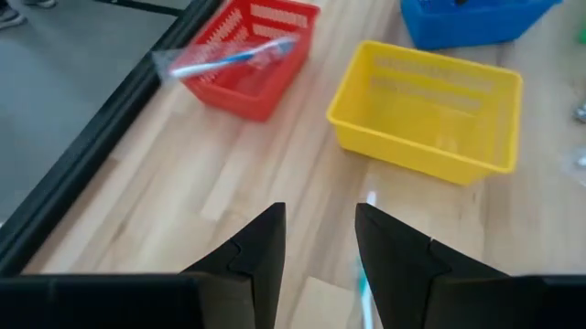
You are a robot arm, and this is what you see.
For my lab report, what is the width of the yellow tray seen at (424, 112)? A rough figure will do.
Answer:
0.15 m
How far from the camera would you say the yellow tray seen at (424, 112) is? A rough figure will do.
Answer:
0.32 m
